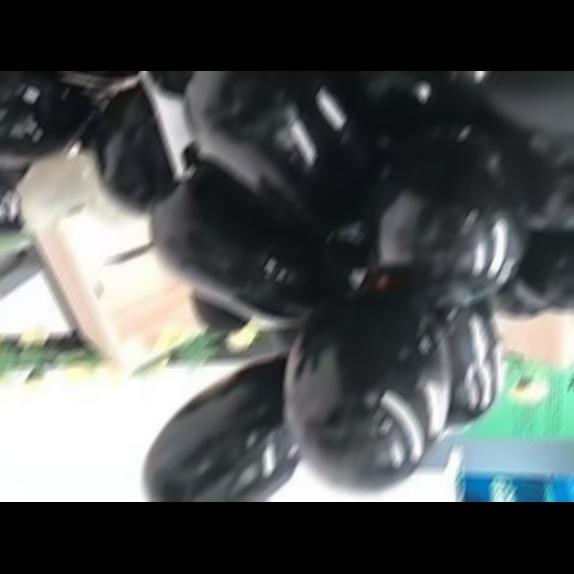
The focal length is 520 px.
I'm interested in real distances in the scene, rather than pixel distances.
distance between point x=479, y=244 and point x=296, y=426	3.7 centimetres.
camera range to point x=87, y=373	60.2 centimetres.
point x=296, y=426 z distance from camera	7.3 centimetres.
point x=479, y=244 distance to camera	7.2 centimetres.
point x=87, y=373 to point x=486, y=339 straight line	58.3 centimetres.
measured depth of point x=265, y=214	8.6 centimetres.
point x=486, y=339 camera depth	8.4 centimetres.
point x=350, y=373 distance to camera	6.9 centimetres.
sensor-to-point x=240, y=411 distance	8.6 centimetres.
